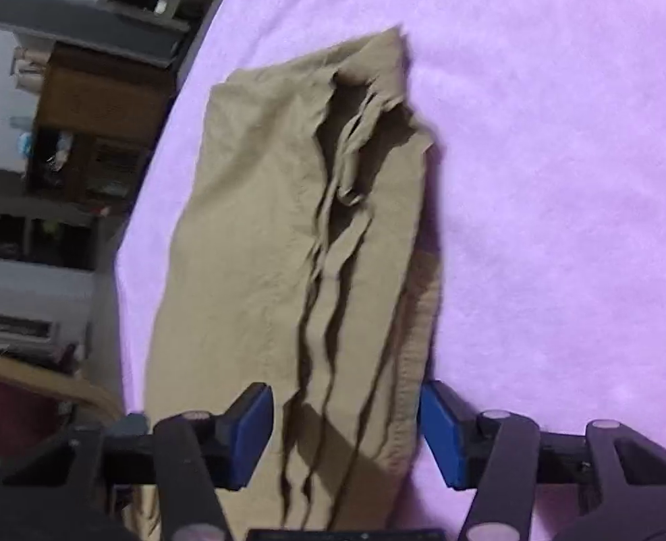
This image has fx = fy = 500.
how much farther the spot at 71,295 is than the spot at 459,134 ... 318.4 cm.
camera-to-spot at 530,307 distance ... 10.9 cm.
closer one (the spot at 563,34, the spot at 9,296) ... The spot at 563,34.
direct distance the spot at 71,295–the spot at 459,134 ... 374.1 cm.
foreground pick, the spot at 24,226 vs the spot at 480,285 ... The spot at 480,285.
